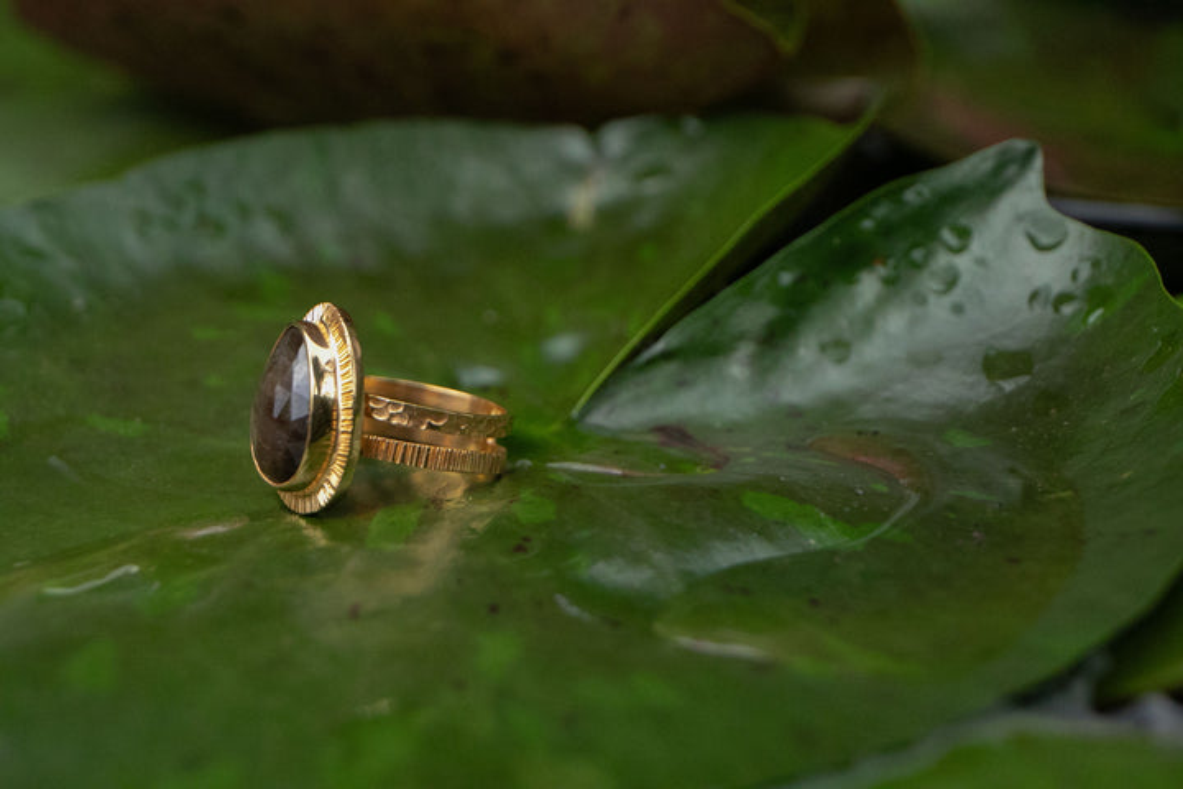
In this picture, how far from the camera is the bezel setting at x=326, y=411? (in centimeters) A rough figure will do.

It's roughly 15 cm from the lens.

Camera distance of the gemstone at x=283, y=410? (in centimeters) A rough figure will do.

That's 15 cm.

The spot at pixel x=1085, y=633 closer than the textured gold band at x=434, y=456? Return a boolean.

true

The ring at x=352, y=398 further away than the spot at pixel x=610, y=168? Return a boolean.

false

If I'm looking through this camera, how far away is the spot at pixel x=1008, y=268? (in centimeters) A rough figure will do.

Depth: 16 cm.

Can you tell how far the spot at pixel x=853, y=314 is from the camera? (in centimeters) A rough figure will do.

About 16 cm from the camera.

